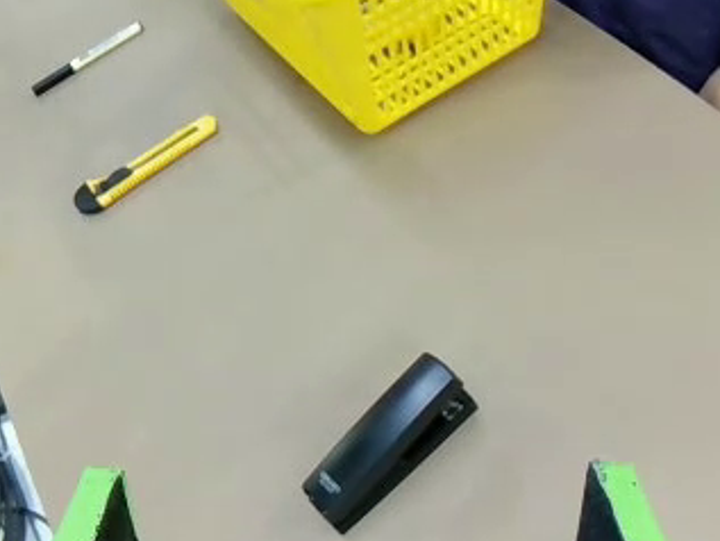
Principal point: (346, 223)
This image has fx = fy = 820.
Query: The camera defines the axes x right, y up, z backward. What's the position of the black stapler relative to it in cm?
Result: (4.3, -11.0, -47.1)
